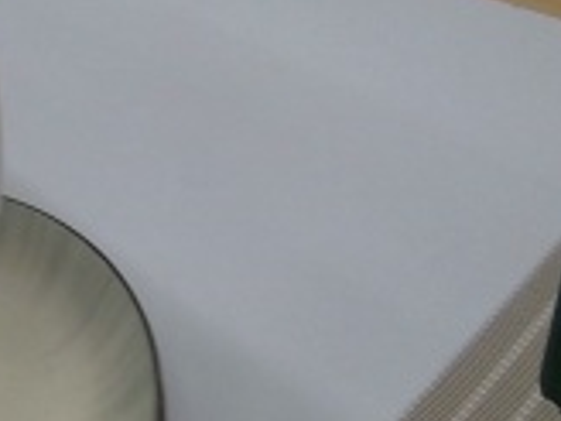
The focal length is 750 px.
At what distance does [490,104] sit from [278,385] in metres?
0.194

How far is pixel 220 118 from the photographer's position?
0.344 meters

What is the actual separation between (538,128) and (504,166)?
3.6 centimetres

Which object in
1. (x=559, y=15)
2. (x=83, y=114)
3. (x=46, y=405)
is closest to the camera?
(x=46, y=405)

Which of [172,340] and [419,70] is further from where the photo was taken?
[419,70]

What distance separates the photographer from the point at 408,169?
32.6cm

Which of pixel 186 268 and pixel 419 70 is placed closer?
pixel 186 268

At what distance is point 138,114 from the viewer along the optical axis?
0.341 metres

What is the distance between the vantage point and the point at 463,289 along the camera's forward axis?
0.275m

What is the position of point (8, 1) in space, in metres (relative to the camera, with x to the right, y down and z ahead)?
(-0.158, -0.122, 0.415)

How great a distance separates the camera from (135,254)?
271 mm

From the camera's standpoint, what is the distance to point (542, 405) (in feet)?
0.787

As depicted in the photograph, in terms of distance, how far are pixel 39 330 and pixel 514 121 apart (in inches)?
9.32

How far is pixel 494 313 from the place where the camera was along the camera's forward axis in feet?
0.879

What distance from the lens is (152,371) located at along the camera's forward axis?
0.186 meters

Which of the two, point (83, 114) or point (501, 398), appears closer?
point (501, 398)

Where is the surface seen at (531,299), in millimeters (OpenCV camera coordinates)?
(84, 31, 274)

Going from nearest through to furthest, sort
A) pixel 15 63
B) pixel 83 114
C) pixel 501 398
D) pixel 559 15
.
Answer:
pixel 501 398
pixel 83 114
pixel 15 63
pixel 559 15

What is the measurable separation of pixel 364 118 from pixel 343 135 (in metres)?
0.018

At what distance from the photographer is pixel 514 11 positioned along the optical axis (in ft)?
1.460

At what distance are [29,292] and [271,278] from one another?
88mm

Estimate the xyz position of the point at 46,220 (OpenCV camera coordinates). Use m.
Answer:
(-0.073, 0.003, 0.222)

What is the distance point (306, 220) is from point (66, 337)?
0.114 metres
